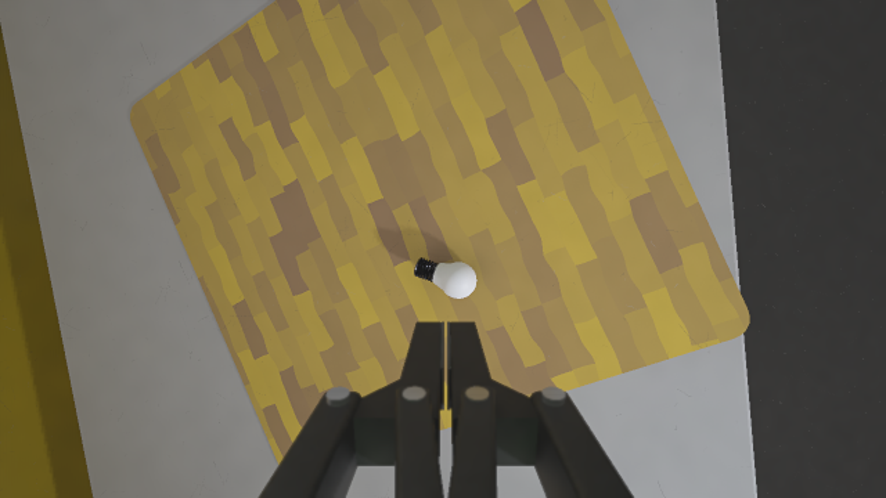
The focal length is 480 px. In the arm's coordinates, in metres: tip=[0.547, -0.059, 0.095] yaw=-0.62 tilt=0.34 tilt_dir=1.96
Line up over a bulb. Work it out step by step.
Bulb: at (447, 277)
Going straight down, the gripper lands at: (528, 256)
Gap right in the image ≈ -0.049 m
Gap up in the image ≈ -0.013 m
Image right, in the arm's axes = (cos(yaw), sin(yaw)) = (cos(-0.62), sin(-0.62)) = (0.814, -0.581)
Image up, in the arm's axes = (-sin(yaw), cos(yaw)) = (0.581, 0.814)
Move = gap right × image right + gap up × image up = -0.049 × (0.814, -0.581) + (-0.013) × (0.581, 0.814) = (-0.047, 0.018) m
Target = tip + move = (0.547, -0.059) + (-0.047, 0.018) = (0.500, -0.041) m
Length of the move = √((-0.047)² + 0.018²) = 0.050 m
Already lined up (within 0.02 m)? 0.050 ≥ 0.02, so no
